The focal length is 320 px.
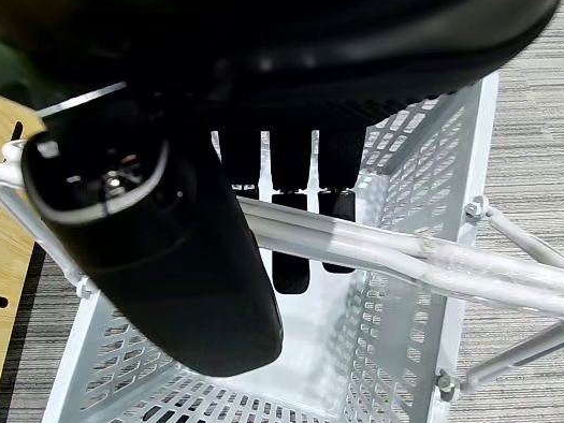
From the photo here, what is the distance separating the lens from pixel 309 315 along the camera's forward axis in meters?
0.417

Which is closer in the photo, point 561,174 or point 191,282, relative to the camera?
point 191,282

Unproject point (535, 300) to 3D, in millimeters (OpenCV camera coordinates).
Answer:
(80, 28, 105)

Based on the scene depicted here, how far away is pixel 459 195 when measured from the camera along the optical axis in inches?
8.61

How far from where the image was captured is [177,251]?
2.45 inches

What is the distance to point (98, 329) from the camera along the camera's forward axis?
251 millimetres

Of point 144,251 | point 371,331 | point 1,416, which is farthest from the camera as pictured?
point 1,416

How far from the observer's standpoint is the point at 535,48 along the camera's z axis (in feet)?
3.041

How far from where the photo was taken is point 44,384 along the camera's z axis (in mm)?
556

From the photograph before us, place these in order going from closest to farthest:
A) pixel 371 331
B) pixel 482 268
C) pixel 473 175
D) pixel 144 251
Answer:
pixel 144 251 → pixel 482 268 → pixel 473 175 → pixel 371 331

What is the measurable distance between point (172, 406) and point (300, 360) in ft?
0.493

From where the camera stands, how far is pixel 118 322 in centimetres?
27.4

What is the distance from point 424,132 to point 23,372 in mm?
759

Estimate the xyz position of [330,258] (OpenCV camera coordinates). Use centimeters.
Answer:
(1.6, 1.5, 10.6)

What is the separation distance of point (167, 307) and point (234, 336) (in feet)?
0.080

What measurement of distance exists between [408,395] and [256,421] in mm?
156

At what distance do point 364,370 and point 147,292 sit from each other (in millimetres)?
308

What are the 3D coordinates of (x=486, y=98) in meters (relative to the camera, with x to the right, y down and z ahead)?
(0.138, -0.076, 0.231)

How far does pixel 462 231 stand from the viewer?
0.209m

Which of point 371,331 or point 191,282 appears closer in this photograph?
point 191,282

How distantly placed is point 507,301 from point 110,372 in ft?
0.935

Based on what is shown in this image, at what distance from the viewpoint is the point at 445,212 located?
232mm

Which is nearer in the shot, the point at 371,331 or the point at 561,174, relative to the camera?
the point at 371,331
